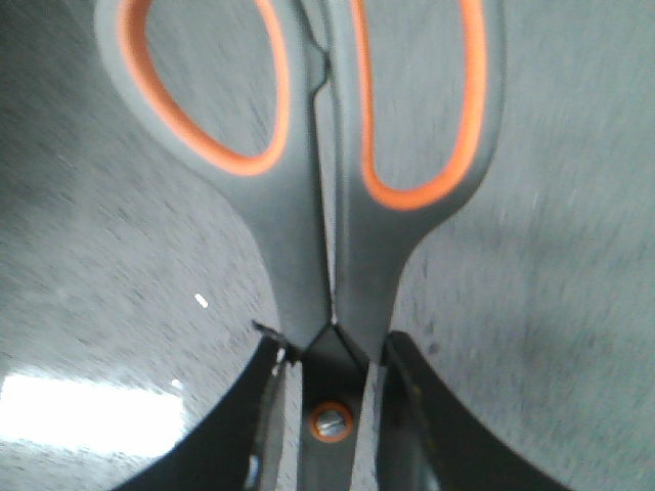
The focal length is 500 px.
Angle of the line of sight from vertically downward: 12 deg
